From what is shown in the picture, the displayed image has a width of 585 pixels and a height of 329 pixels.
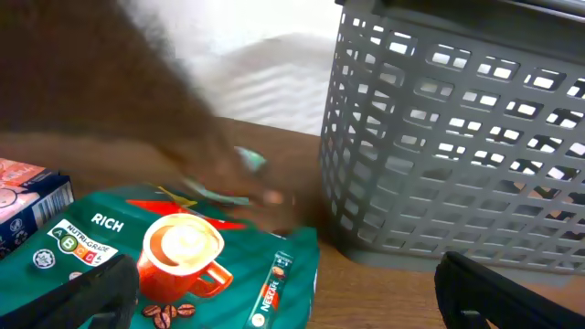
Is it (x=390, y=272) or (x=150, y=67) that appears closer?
(x=390, y=272)

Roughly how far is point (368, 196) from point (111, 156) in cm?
35.4

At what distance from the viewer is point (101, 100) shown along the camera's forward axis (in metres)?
0.559

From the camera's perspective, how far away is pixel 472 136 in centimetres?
23.4

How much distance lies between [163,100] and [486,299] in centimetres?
63.9

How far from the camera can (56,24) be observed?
53.5cm

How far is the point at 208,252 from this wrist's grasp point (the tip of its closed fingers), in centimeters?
13.6

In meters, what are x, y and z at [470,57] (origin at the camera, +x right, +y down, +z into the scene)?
(0.121, -0.074, 0.202)

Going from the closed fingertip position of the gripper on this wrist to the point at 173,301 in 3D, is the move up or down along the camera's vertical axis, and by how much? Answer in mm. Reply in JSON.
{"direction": "down", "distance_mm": 51}

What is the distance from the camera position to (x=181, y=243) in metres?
0.213

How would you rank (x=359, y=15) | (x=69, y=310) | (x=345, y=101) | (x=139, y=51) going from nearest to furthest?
(x=69, y=310)
(x=359, y=15)
(x=345, y=101)
(x=139, y=51)

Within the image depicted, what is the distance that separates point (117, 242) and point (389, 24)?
0.244 meters

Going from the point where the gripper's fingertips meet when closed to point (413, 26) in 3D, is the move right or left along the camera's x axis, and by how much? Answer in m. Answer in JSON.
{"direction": "right", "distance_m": 0.081}

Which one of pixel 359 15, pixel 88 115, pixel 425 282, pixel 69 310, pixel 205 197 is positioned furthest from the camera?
pixel 88 115

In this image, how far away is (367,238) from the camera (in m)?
0.314

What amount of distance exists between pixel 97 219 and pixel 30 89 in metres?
0.501

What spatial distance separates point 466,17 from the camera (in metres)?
0.186

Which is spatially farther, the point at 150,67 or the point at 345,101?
the point at 150,67

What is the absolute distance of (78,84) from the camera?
0.588m

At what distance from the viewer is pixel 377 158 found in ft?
0.874

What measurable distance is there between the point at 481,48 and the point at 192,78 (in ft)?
1.689

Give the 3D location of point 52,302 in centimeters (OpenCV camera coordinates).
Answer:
(-5.2, 2.9, 6.3)

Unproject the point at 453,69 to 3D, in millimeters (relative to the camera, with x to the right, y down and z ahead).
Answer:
(110, -65, 202)

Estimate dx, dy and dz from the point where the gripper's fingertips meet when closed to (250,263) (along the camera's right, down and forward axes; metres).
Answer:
(-0.031, 0.039, 0.125)

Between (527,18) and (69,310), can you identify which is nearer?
(69,310)

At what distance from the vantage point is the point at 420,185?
26.3cm

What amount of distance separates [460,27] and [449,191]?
0.141 m
